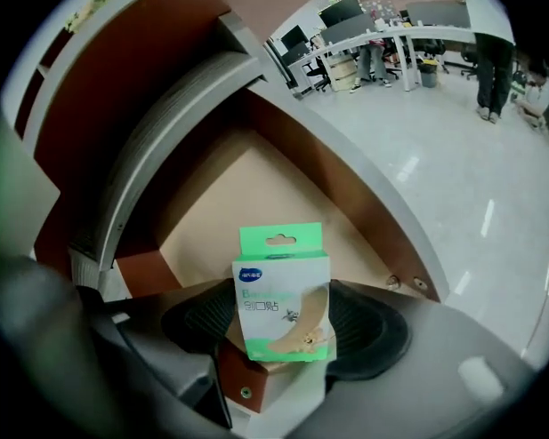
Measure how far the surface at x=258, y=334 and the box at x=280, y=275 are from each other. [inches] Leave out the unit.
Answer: 1.9
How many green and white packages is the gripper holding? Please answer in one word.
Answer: One
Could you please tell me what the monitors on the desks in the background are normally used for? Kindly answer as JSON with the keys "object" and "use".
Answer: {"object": "monitor", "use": "displaying images and text from a computer"}
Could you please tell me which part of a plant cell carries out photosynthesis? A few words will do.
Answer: The chloroplasts
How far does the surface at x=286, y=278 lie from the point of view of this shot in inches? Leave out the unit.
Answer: 3.2
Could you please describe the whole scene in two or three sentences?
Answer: A gripper with dark fingers is holding a small green and white package with a hanging tab, above an open wooden compartment with a pale base and brown sides. In the background is an office-like room with a shiny pale floor, white desks and monitors. People are partly visible near the desks.
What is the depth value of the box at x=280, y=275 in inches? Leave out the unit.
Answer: 3.3
